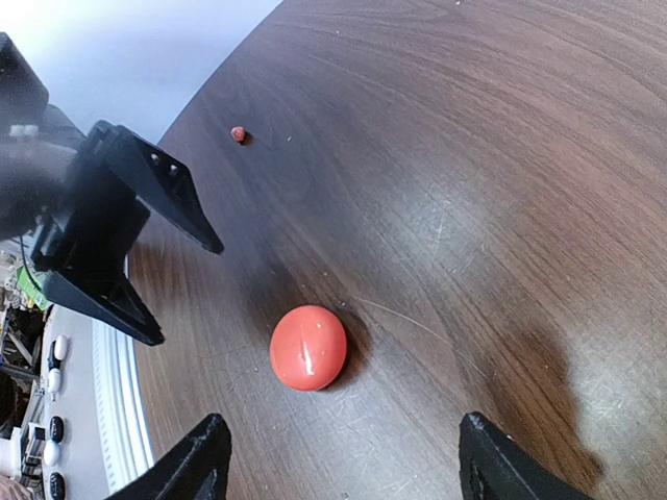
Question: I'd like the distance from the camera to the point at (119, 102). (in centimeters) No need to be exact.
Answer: 53 cm from the camera.

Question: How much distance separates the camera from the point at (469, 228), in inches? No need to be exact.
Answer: About 7 in from the camera.

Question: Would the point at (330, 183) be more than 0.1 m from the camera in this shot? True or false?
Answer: True.

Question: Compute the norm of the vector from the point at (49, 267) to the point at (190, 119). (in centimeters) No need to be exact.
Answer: About 42 cm, straight-line.

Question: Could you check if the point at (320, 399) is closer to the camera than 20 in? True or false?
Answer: True.

